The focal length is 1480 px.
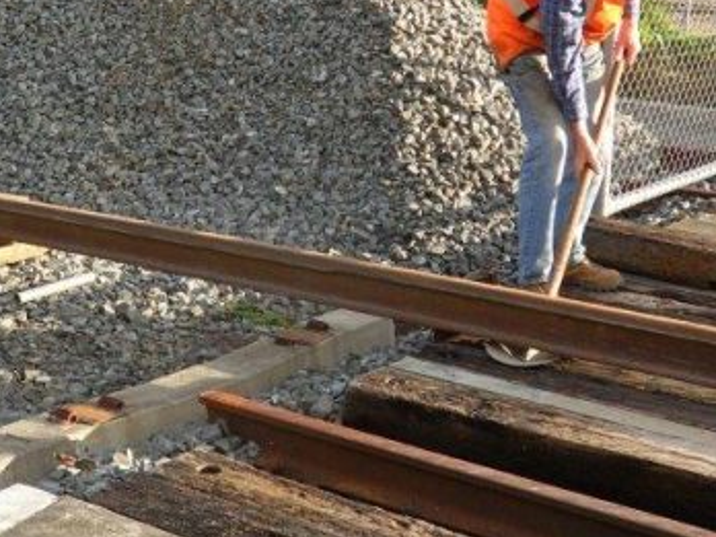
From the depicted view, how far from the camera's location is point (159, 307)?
704cm

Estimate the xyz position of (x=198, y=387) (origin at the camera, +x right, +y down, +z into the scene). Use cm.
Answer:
(-58, 43, 535)

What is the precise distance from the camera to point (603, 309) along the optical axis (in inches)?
176

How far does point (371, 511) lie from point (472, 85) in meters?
6.48

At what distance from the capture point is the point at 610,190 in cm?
724

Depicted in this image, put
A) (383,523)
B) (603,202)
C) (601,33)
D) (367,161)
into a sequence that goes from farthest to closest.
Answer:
(367,161) > (603,202) > (601,33) > (383,523)

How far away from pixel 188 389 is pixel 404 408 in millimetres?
861

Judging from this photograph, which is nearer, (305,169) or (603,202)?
(603,202)

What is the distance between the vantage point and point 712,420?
16.2 feet

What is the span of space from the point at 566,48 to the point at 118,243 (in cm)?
187

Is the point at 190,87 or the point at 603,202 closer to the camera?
the point at 603,202

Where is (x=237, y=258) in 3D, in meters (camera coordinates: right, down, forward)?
(-0.41, -0.04, 5.04)

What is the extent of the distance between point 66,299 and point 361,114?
11.0 feet

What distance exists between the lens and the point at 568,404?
195 inches

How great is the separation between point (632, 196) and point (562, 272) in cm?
140

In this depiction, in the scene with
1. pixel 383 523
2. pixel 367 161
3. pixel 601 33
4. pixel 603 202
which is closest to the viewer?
pixel 383 523

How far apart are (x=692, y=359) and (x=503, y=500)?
747 millimetres

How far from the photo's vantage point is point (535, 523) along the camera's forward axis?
4.13 m

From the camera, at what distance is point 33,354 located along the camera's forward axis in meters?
6.32

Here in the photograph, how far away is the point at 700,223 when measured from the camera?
753 centimetres

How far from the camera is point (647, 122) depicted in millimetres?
10400

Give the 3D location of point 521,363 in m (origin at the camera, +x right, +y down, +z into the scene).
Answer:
(0.58, 0.33, 5.35)

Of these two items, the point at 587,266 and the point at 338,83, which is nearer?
the point at 587,266
